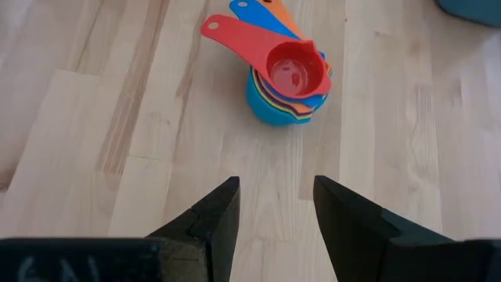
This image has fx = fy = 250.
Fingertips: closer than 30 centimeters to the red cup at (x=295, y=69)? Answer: yep
